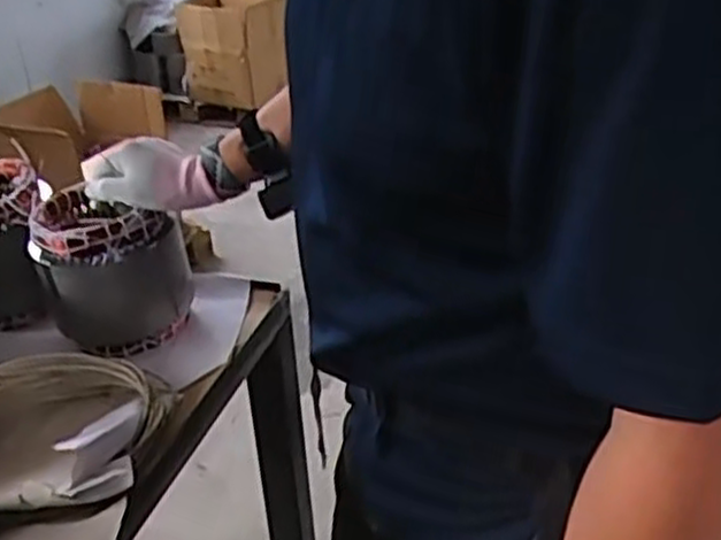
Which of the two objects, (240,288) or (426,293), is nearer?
(426,293)

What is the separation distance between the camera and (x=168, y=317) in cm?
101.0

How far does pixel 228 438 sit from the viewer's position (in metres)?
2.214

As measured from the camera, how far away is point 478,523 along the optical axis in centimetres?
62.5

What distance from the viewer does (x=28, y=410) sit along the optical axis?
2.934 ft

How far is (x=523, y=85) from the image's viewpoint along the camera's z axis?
39.5cm

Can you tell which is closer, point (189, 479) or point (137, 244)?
point (137, 244)

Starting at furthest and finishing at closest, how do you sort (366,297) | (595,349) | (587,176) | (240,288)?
(240,288), (366,297), (587,176), (595,349)

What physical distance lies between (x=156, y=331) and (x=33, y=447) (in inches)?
7.26

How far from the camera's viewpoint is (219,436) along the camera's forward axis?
2212 millimetres

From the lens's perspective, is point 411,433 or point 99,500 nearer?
point 411,433

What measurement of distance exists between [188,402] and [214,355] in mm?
101

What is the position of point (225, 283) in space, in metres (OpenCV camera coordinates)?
(-0.171, 0.017, 1.101)

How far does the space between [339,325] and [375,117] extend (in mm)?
172

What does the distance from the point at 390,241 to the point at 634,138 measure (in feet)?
0.488

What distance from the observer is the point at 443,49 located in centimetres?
39.2

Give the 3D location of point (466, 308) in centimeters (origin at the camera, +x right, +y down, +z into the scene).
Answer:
(6.2, 2.2, 50.3)

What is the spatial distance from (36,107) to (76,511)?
7.263 feet

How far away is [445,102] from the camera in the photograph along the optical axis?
16.14 inches

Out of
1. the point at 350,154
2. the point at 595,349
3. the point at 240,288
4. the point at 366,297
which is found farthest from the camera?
the point at 240,288

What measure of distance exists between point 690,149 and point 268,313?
0.681 m

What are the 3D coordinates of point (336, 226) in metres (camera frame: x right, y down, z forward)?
(-0.015, -0.026, 0.521)

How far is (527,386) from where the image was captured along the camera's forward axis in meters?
0.539
